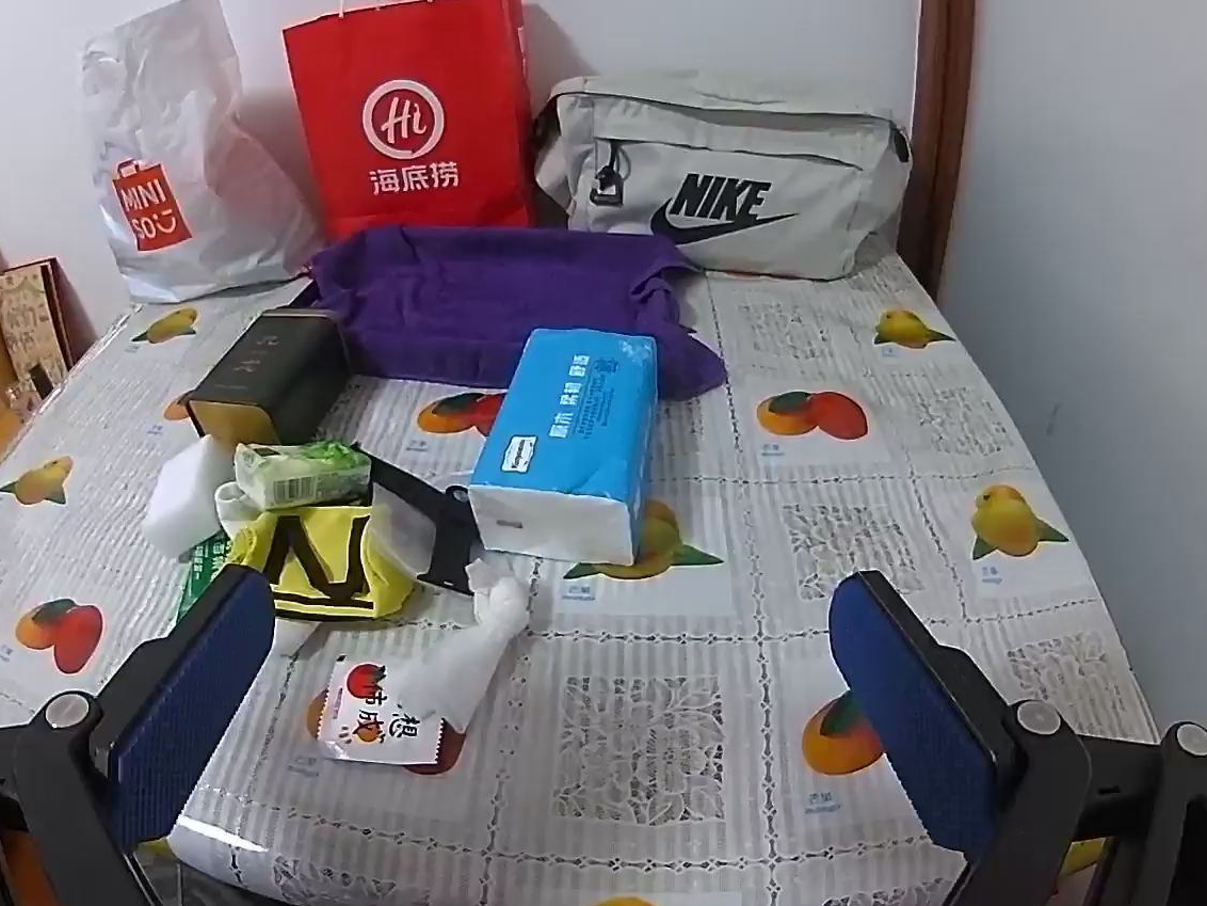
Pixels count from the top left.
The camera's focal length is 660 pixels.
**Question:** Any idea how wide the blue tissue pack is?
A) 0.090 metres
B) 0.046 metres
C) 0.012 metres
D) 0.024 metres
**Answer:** A

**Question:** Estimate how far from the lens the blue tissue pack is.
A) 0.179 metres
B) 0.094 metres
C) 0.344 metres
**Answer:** C

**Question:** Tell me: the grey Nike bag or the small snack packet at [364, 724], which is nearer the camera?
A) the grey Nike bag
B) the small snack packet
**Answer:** B

